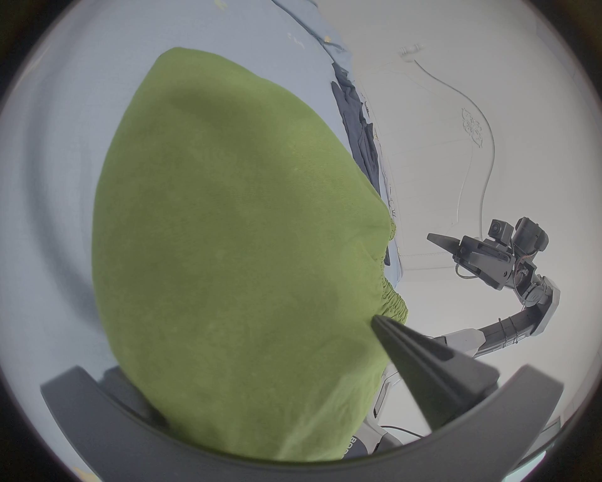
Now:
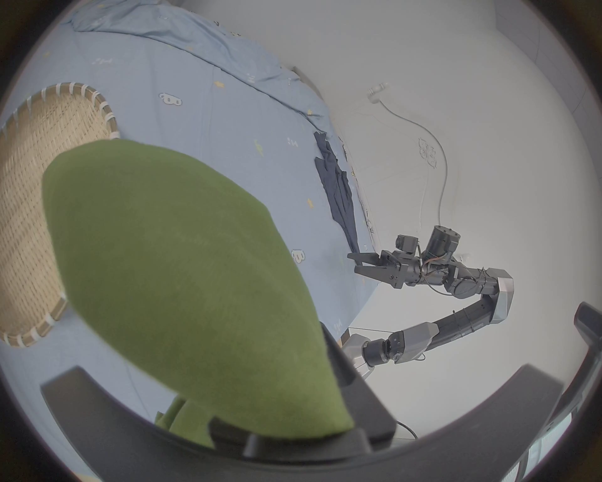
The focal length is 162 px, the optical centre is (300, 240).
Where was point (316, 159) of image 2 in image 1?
[333, 83]
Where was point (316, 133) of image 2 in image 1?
[335, 64]
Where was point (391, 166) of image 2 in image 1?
[426, 134]
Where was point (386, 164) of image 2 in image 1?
[420, 131]
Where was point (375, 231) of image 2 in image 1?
[397, 215]
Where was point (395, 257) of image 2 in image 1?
moved
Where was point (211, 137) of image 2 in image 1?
out of view
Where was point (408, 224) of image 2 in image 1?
[442, 211]
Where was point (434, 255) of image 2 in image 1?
moved
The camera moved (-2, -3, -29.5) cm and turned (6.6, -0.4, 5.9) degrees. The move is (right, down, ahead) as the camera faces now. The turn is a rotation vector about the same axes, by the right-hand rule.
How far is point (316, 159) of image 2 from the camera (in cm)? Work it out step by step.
In image 1: (333, 83)
Lens distortion: too large to triangulate
Depth by eye ≈ 65.9 cm
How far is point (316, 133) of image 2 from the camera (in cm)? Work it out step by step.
In image 1: (335, 64)
Lens distortion: too large to triangulate
Depth by eye ≈ 75.4 cm
